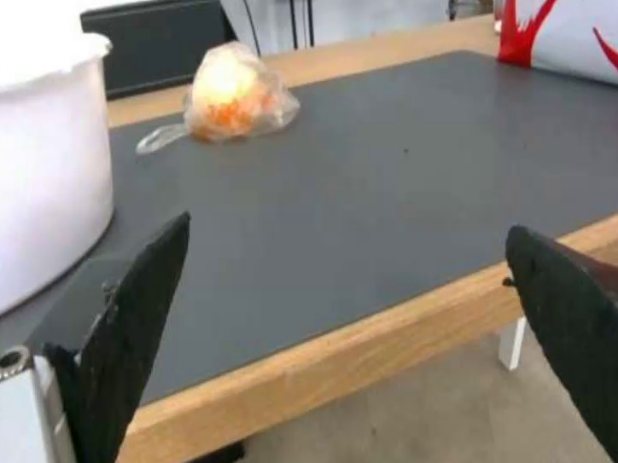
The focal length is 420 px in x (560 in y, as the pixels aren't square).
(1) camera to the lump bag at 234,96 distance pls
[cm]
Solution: approximately 40.7 cm
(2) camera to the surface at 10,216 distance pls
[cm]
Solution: approximately 21.8 cm
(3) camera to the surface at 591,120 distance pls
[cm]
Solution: approximately 37.0 cm
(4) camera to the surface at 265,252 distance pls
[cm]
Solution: approximately 26.2 cm
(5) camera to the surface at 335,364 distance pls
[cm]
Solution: approximately 20.7 cm
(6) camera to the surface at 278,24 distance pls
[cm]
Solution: approximately 299.7 cm
